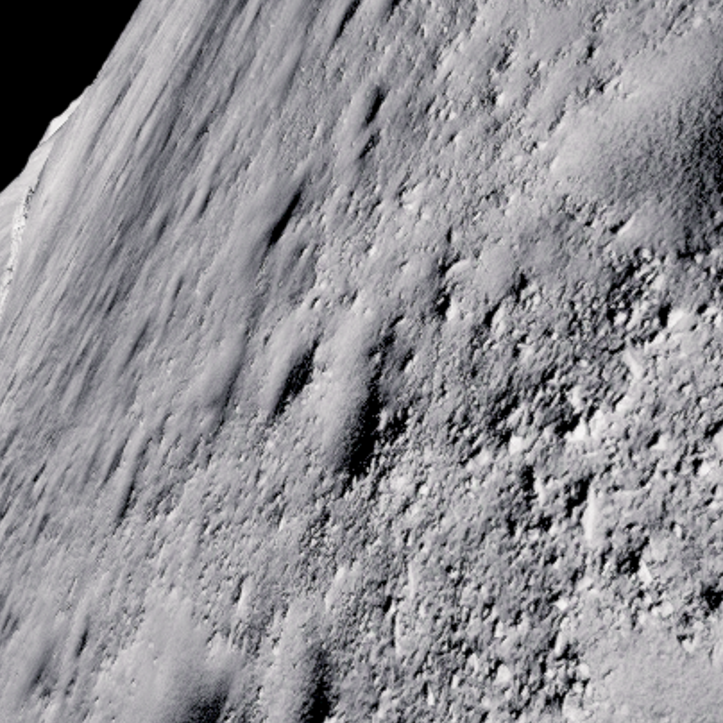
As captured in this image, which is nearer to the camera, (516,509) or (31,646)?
(516,509)

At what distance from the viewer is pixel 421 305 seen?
3.30m

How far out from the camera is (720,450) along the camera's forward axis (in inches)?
72.8

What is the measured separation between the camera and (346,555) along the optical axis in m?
3.15

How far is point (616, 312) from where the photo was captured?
2288 mm

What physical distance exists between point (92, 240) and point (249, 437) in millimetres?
15094

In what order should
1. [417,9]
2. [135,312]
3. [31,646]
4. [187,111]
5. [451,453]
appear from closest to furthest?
[451,453] < [417,9] < [31,646] < [135,312] < [187,111]

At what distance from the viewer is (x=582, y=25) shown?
116 inches

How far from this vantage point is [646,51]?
2559 millimetres

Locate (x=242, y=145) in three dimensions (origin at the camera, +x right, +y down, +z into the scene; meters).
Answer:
(-1.59, -2.89, 7.52)

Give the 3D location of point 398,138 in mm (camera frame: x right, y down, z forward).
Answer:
(266, -1639, 4119)

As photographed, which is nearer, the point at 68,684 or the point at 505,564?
the point at 505,564

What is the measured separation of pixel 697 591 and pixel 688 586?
1.1 inches

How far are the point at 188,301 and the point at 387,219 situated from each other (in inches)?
155

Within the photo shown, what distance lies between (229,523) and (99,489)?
389 centimetres

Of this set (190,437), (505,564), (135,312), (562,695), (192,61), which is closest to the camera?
(562,695)

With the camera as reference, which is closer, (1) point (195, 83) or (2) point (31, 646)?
(2) point (31, 646)

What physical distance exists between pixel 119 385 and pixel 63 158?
3238cm

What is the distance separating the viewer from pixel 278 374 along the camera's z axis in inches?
175

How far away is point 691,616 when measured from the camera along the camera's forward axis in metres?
1.78

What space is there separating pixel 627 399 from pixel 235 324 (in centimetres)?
408

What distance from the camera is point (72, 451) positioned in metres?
9.38

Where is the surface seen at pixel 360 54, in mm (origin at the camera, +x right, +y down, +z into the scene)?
(-12, -2889, 5240)
